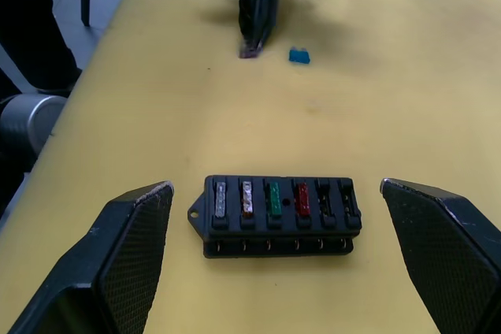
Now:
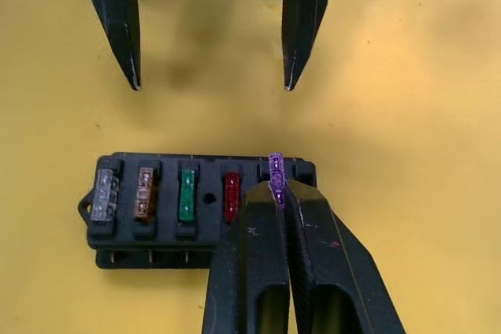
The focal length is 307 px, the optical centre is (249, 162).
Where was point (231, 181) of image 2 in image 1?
[302, 189]
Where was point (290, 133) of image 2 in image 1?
[324, 162]
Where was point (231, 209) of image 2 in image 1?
[304, 207]
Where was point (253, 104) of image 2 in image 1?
[296, 141]
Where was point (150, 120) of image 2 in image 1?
[226, 152]
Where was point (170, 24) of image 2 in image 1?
[231, 85]
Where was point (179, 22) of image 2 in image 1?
[237, 83]
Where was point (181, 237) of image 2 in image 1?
[271, 228]
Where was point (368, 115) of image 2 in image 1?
[376, 149]
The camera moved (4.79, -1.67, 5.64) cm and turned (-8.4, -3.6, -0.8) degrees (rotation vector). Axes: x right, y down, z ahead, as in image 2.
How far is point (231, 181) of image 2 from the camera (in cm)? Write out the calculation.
In image 1: (302, 189)
Lens distortion: small
Corrected for the turn = (302, 189) rotated by (8.4, 3.6, 0.8) degrees = (322, 145)
Shift in x = 322 − 231 = 91 px
Pixels from centre = 322 − 249 = 73 px
Depth = (focal length × move right − pixels from centre × move ahead) / shift = (307 × 4.79 − 73 × 5.64) / 91 = (1470.53 − 411.72) / 91 = 1058.81 / 91 = 11.6 cm
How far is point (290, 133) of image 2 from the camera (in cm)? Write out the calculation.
In image 1: (324, 162)
Lens distortion: small
Corrected for the turn = (324, 162) rotated by (8.4, 3.6, 0.8) degrees = (346, 117)
Shift in x = 346 − 290 = 56 px
Pixels from centre = 346 − 249 = 97 px
Depth = (focal length × move right − pixels from centre × move ahead) / shift = (307 × 4.79 − 97 × 5.64) / 56 = (1470.53 − 547.08) / 56 = 923.45 / 56 = 16.5 cm
